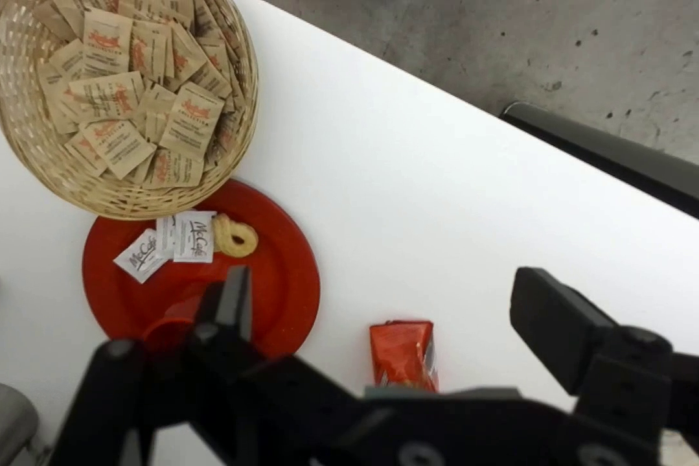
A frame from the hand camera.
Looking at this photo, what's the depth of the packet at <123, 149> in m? 0.432 m.
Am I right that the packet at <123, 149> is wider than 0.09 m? No.
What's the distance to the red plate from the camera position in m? 0.534 m.
